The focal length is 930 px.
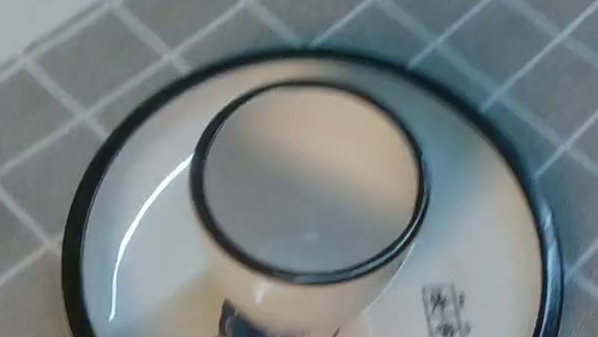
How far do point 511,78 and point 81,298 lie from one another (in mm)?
221

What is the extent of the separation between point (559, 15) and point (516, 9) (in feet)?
0.070

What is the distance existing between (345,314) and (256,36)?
0.175 meters

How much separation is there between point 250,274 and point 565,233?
170 millimetres

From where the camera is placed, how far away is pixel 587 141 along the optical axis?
1.369ft

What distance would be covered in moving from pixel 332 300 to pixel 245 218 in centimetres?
3.8

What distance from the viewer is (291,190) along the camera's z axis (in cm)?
31.1

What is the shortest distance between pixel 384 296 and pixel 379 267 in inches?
3.38

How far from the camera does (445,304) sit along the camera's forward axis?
0.362 metres

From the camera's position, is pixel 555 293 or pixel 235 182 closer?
pixel 235 182

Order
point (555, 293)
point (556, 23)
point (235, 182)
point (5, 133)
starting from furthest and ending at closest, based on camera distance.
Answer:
point (556, 23)
point (5, 133)
point (555, 293)
point (235, 182)

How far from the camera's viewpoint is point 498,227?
37.5 cm

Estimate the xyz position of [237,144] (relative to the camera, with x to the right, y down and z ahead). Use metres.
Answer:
(-0.020, -0.008, 0.306)

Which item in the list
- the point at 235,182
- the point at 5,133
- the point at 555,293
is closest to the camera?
the point at 235,182

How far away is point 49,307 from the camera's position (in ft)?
1.171

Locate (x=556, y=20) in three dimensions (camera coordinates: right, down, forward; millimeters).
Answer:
(126, -72, 456)

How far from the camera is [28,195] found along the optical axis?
384mm

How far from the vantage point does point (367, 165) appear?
0.311 metres

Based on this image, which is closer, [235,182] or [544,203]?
[235,182]

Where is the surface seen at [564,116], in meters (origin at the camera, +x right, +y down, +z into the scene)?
(0.122, -0.024, 0.425)

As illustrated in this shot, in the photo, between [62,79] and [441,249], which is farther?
[62,79]

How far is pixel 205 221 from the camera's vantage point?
0.284 metres

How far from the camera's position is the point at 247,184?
0.302 m
